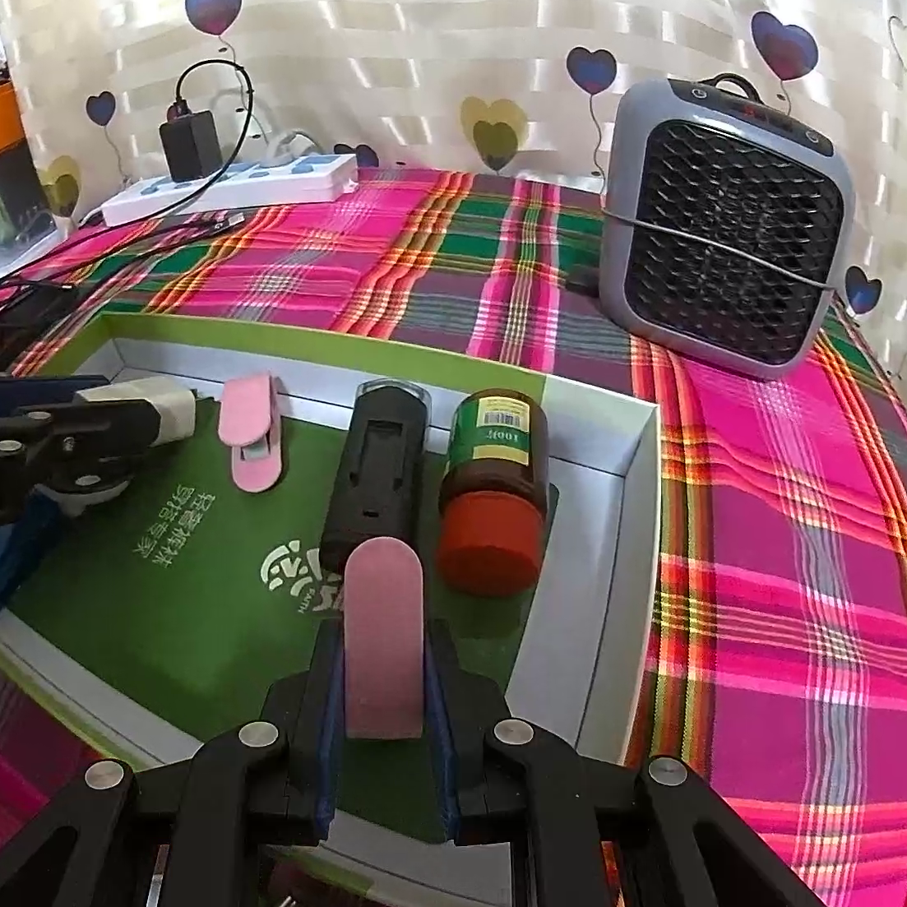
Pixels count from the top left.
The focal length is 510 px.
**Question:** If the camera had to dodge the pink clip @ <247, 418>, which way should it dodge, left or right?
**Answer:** right

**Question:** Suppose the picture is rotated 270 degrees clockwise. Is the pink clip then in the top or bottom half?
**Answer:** bottom

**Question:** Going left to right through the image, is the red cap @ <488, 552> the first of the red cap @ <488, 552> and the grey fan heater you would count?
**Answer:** yes

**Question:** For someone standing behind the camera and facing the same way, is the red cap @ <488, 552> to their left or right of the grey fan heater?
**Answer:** left

